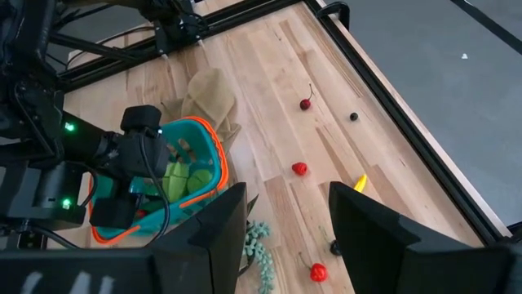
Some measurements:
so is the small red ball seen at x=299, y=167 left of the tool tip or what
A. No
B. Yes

A

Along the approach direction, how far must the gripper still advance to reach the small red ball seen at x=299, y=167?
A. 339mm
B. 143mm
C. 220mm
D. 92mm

A

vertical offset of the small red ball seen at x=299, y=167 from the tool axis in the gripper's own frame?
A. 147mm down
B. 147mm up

A

